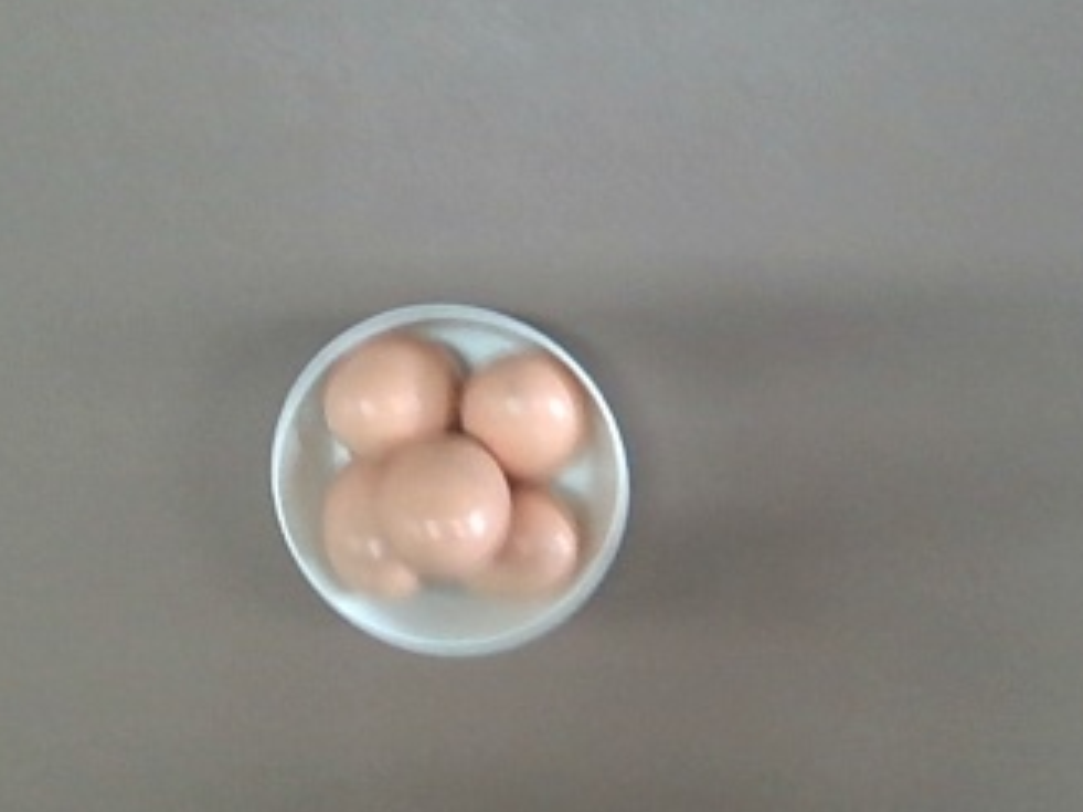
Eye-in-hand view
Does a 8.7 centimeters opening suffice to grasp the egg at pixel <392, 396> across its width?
Yes.

